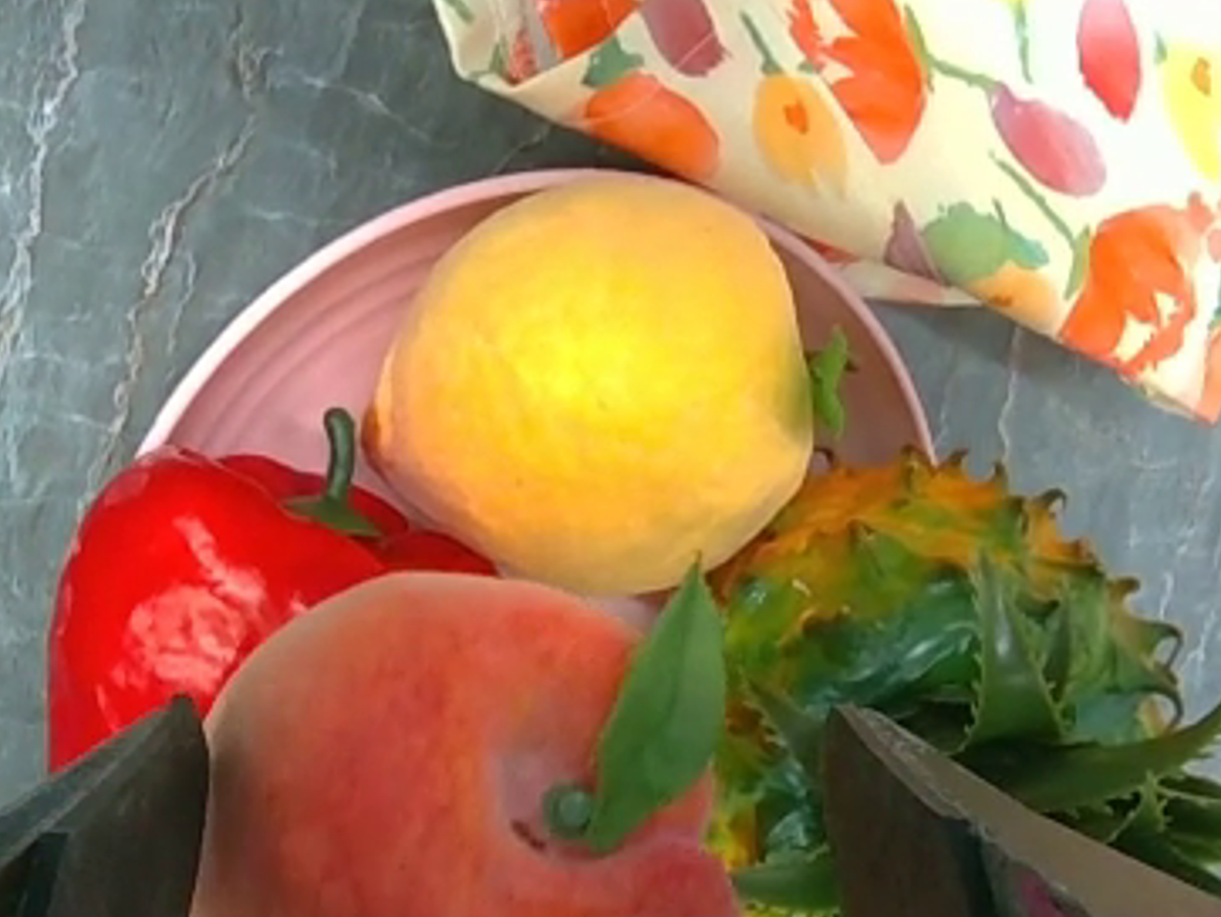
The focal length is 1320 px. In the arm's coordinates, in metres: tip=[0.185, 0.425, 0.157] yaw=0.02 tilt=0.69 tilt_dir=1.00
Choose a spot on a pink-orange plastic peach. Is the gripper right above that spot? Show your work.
Pink-orange plastic peach: pixel (453, 884)
Where the gripper would land: (513, 750)
Gap right in the image: about -0.012 m
Gap up in the image: about -0.006 m
Image right, in the arm's axes = (cos(yaw), sin(yaw)) = (cos(0.02), sin(0.02)) = (1.000, 0.020)
Image up, in the arm's axes = (-sin(yaw), cos(yaw)) = (-0.020, 1.000)
Move = gap right * image right + gap up * image up = -0.012 * (1.000, 0.020) + (-0.006) * (-0.020, 1.000) = (-0.012, -0.006) m
New position = tip + move = (0.185, 0.425) + (-0.012, -0.006) = (0.173, 0.419) m
Length of the move = sqrt((-0.012)^2 + (-0.006)^2) = 0.013 m
Lined up (within 0.02 m)? 0.013 < 0.02, so yes
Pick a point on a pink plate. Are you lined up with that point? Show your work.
Pink plate: pixel (268, 362)
Where the gripper would land: (513, 750)
Gap right in the image: about 0.005 m (measured in the arm's xy plane; from this camera angle, the point appears left of the landing spot)
Gap up in the image: about 0.027 m
Image right, in the arm's axes = (cos(yaw), sin(yaw)) = (cos(0.02), sin(0.02)) = (1.000, 0.020)
Image up, in the arm's axes = (-sin(yaw), cos(yaw)) = (-0.020, 1.000)
Move = gap right * image right + gap up * image up = 0.005 * (1.000, 0.020) + 0.027 * (-0.020, 1.000) = (0.004, 0.027) m
New position = tip + move = (0.185, 0.425) + (0.004, 0.027) = (0.189, 0.452) m
Length of the move = sqrt(0.004^2 + 0.027^2) = 0.027 m
Lined up (within 0.02 m)? 0.027 >= 0.02, so no
